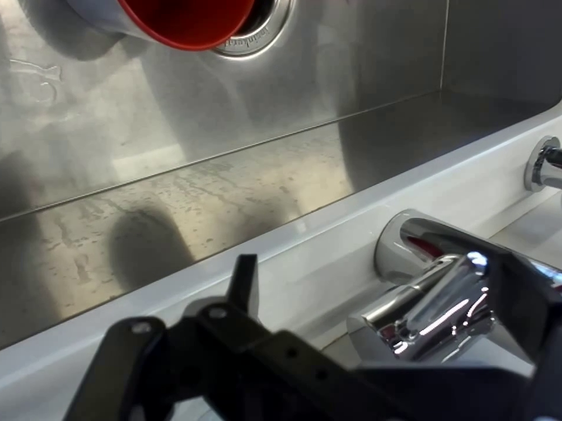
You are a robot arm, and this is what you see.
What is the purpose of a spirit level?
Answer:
A spirit level is used to check whether a surface is horizontal or vertical.
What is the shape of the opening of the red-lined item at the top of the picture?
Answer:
The opening is round.
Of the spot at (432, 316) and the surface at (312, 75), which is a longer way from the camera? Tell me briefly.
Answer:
Farther: the surface at (312, 75)
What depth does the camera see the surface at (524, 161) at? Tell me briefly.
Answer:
About 37.7 centimetres.
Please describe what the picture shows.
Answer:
The picture shows a metal sink with a white rim, a red-lined vessel beside the drain, shiny chrome fittings along the near side, and black gripper parts in the foreground.
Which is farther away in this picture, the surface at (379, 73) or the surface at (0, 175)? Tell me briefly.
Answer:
Farther: the surface at (379, 73)
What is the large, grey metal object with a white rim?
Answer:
It is a stainless steel sink.
